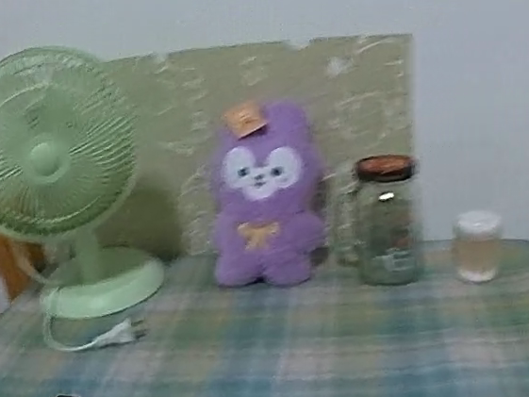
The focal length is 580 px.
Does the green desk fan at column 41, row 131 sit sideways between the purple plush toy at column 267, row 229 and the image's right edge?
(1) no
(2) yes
(1) no
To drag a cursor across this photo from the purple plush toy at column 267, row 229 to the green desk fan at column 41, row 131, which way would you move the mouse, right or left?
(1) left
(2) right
(1) left
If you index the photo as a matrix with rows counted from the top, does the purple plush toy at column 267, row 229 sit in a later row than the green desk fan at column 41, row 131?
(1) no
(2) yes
(2) yes
